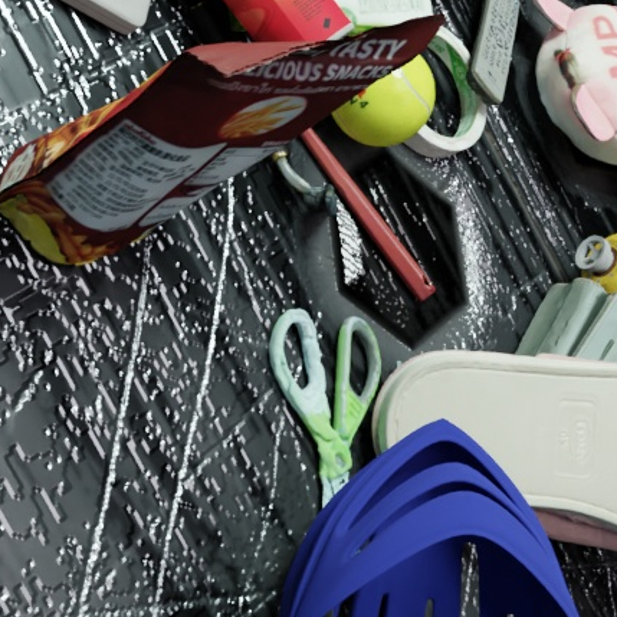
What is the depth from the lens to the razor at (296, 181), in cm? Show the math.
Opposite edges: (188, 3), (330, 199)
True size across the view ≈ 13.9 cm
Size in the image = √((330 − 188)² + (199 − 3)²) = 242 px
Focal length ≈ 1320 px
Distance from the camera = focal length × true size / size in the image = 1320 × 13.9 / 242 = 75.8 cm
